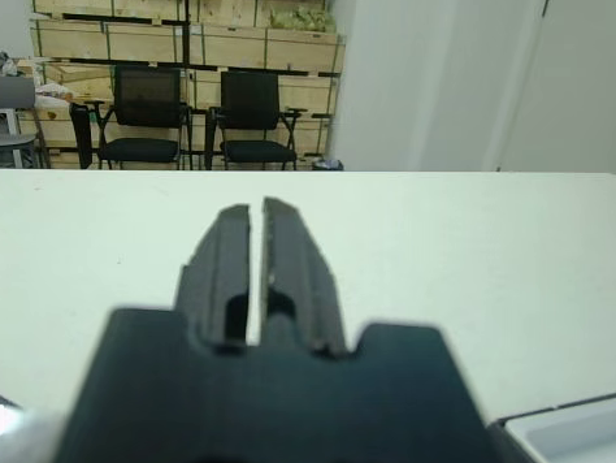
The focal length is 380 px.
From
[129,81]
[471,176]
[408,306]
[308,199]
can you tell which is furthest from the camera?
[129,81]

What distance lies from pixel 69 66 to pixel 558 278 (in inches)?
105.05

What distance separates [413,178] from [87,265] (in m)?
0.521

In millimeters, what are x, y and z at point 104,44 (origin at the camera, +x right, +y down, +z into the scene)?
(-1228, -1136, 2215)

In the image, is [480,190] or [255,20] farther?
[255,20]

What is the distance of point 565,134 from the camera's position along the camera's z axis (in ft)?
7.445

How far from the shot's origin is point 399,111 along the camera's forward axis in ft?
8.295

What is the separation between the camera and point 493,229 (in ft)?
1.617

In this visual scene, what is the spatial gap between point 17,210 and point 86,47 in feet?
7.641

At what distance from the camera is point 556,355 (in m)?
0.289

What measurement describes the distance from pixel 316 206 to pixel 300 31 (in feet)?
7.389

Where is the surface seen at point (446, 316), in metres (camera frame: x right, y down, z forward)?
(0.107, 0.067, 0.316)

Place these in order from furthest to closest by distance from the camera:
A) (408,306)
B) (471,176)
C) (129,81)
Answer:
(129,81) > (471,176) > (408,306)

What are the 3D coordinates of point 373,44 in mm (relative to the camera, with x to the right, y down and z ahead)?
(375, -1089, 2356)

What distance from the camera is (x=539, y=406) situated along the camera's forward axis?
0.790ft

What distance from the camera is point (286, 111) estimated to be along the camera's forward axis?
98.30 inches

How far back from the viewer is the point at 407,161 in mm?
2661

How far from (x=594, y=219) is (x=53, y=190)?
72.1 centimetres

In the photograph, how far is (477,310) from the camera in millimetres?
330

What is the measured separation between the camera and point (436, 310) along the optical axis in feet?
1.059

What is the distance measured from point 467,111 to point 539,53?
453mm

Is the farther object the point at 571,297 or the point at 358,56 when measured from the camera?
the point at 358,56

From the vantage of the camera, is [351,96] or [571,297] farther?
[351,96]
